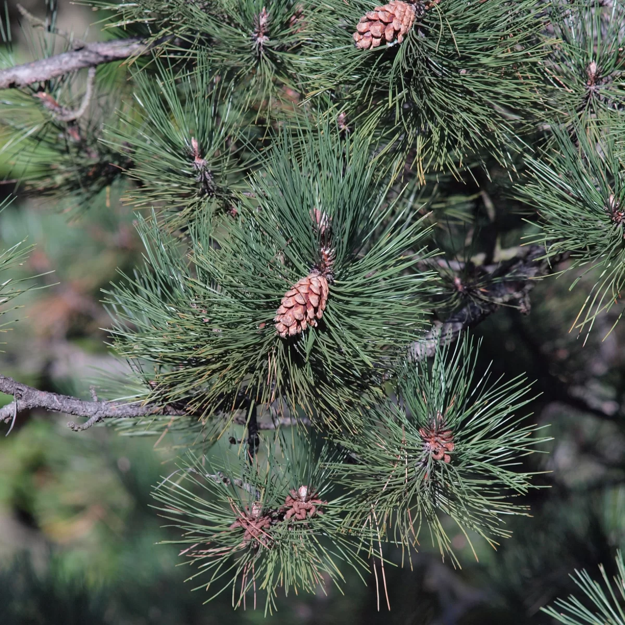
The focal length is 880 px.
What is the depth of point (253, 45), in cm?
98.2
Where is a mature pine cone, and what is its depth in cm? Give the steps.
Pixel: (302, 305)
Edge pixels: (280, 335), (324, 275)
Apparent size = √((324 - 280)² + (335 - 275)²) = 74 px
Actual size ≈ 6.5 cm
Depth = focal length · actual size / apparent size = 880 · 6.5 / 74 = 77.3 cm
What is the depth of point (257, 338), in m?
0.794
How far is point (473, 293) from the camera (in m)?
1.034
